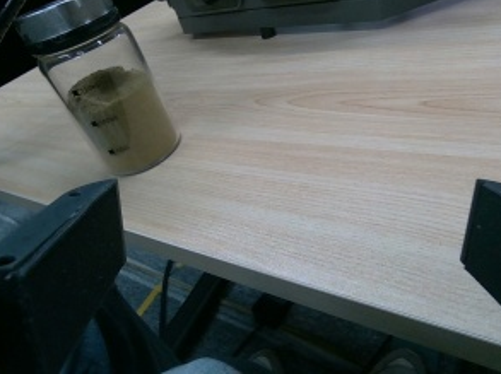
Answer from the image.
Question: The jar near (77, 36) length (cm)? A rough figure will do. Number only.
Answer: 9

Question: For a two-finger grasp, how wide is the jar near (77, 36) (cm)? A rough figure will do. Number only.
Answer: 5

Question: How far back from the lens is the jar near (77, 36) (cm)? A rough figure will do. Number only.
Answer: 17

